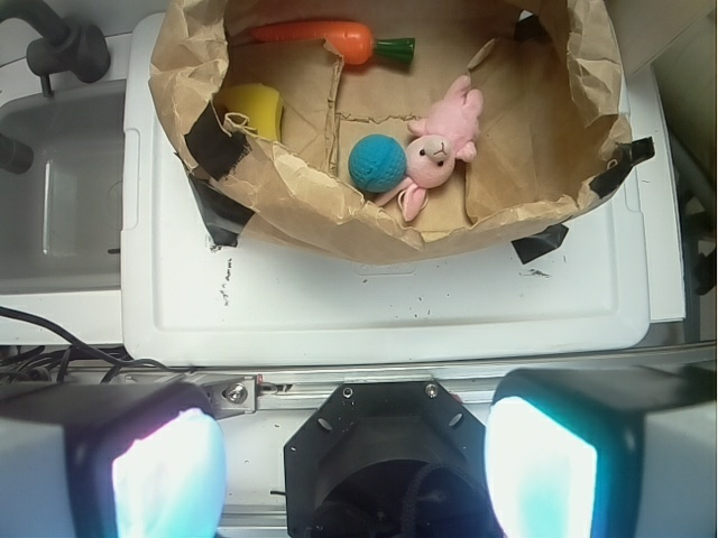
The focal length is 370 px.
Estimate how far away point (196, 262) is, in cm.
28.7
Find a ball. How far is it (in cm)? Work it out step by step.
Position in the image: (377, 159)
Endpoints: (377, 135), (377, 192)
Size in pixels = 192 - 135 = 57 px
Real size ≈ 3.9 cm
Distance from the camera = focal length * real size / size in pixels = 370 * 3.9 / 57 = 25.3 cm
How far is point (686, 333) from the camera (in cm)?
27.3
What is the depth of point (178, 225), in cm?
28.9
